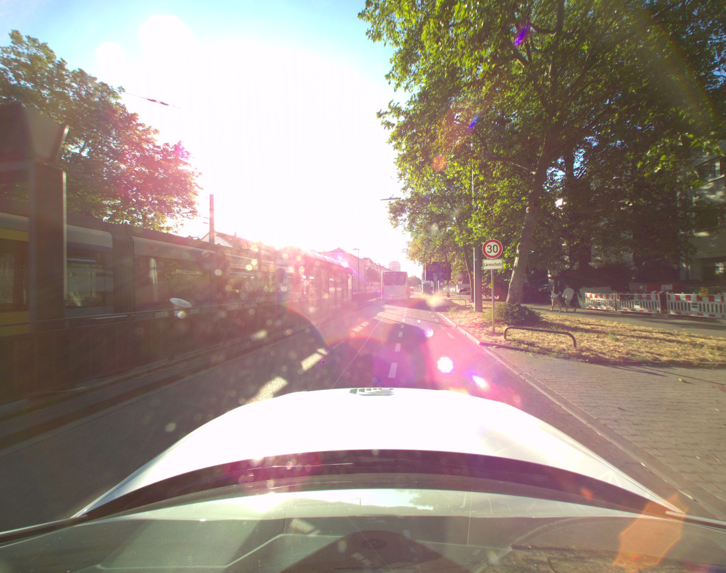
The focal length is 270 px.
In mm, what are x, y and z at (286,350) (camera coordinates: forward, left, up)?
(6524, 1958, -1564)

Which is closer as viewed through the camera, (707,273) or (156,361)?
(156,361)

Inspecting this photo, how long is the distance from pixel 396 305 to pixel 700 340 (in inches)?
682

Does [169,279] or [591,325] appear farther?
[591,325]

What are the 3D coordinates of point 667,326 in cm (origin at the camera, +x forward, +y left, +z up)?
(968, -1067, -147)

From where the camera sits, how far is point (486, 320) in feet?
34.4

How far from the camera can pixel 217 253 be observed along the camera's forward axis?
10043mm

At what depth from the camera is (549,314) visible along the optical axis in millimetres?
14223

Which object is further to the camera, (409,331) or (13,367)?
(409,331)

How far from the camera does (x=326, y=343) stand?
7.29 meters

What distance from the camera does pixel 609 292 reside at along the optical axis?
17.3 m

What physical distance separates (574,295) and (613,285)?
520 centimetres

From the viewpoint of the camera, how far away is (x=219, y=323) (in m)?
6.23

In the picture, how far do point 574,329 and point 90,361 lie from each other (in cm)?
1152

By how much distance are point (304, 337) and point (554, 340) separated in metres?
6.70

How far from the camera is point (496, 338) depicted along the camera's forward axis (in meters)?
7.38

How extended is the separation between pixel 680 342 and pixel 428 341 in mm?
5694

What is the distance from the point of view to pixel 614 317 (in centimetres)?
1285

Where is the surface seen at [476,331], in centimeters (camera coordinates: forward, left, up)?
(893, -355, -151)

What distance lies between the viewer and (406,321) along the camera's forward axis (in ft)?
40.5

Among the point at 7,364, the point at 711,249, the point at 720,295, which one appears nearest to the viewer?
the point at 7,364

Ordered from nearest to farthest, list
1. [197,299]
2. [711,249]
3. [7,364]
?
[7,364]
[197,299]
[711,249]

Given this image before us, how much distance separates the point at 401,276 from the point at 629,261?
51.9ft
